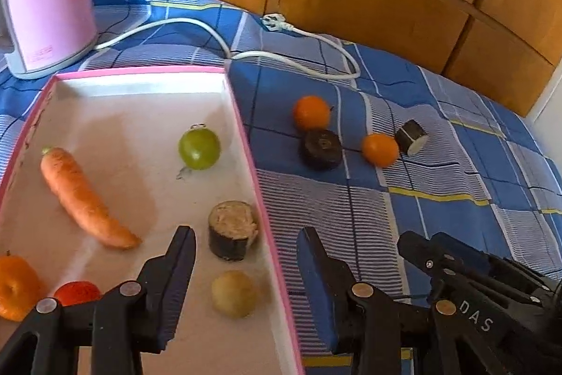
Would you say the red tomato at (x=73, y=293) is closer to the viewer than the green fruit at (x=198, y=144), or farther from the viewer?
closer

Using the wrist camera's axes, express the position of the red tomato at (x=73, y=293) relative to the carrot at (x=65, y=178) as left/right, up/down and forward/back distances. Report lengths in meters.
right: 0.027, down: 0.061, back: 0.043

Toward the green fruit at (x=198, y=144): must the red tomato at (x=73, y=293) shift left or right in the frame?
right

Which is it in the photo: is the red tomato at (x=73, y=293) up or down from the green fruit at (x=198, y=144)?
down

Check this for me: is the green fruit at (x=198, y=144) narrower than 0.07 m? Yes or no?
Yes

